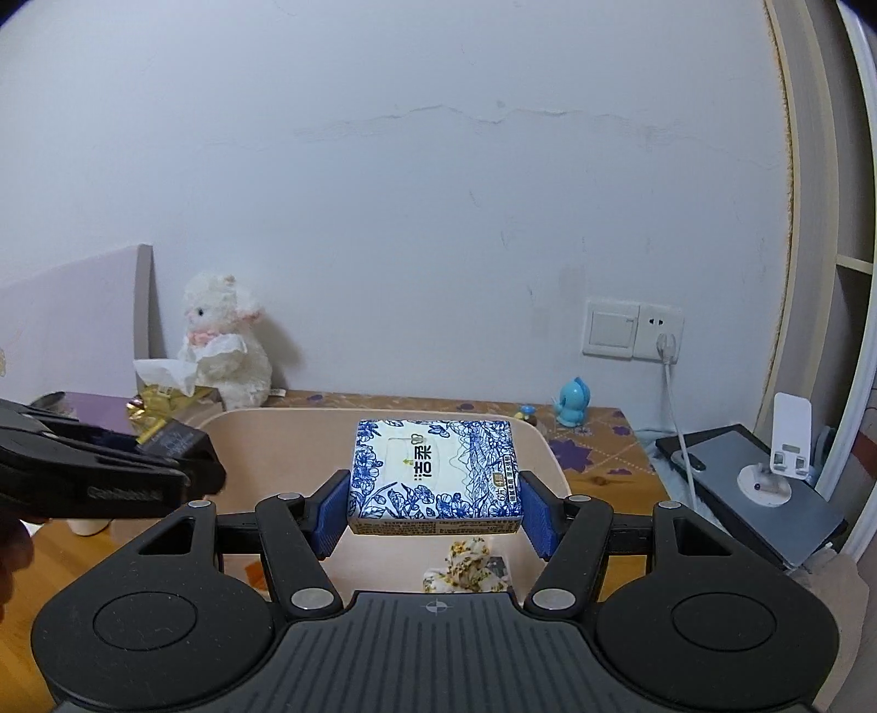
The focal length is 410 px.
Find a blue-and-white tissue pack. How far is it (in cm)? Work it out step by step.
Position in the image: (418, 476)
Edges: (351, 477), (517, 478)
Size in the image = sqrt((517 - 351)^2 + (478 - 477)^2) = 166 px
Actual size ≈ 5.5 cm
Depth = focal length * actual size / size in the image = 410 * 5.5 / 166 = 13.6 cm
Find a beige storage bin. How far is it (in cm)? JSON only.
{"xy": [272, 451], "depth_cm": 36.4}
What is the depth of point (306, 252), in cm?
60.2
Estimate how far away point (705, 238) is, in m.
0.521
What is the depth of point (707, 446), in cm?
55.8
